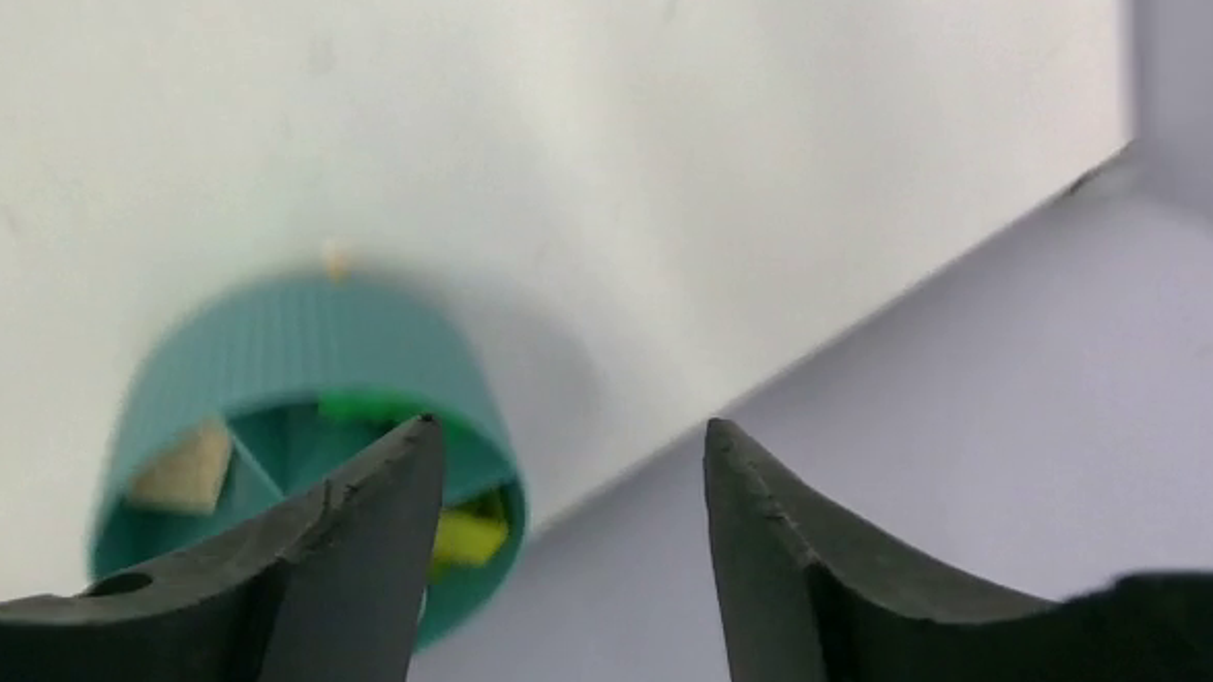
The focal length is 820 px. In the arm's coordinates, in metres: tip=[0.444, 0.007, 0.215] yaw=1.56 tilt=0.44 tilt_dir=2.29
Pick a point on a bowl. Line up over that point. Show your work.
Bowl: at (255, 379)
Spot straight below the gripper: (415, 102)
Gap right in the picture ≈ -0.072 m
Gap up in the picture ≈ -0.068 m
Picture right, in the arm's axes = (cos(yaw), sin(yaw)) = (cos(1.56), sin(1.56)) = (0.011, 1.000)
Picture up, in the arm's axes = (-sin(yaw), cos(yaw)) = (-1.000, 0.011)
Move = gap right × picture right + gap up × picture up = -0.072 × (0.011, 1.000) + (-0.068) × (-1.000, 0.011) = (0.067, -0.073) m
New position = tip + move = (0.444, 0.007) + (0.067, -0.073) = (0.511, -0.066) m
Length of the move = √(0.067² + (-0.073)²) = 0.099 m
Lined up before moving (within 0.02 m)? 0.099 ≥ 0.02, so no
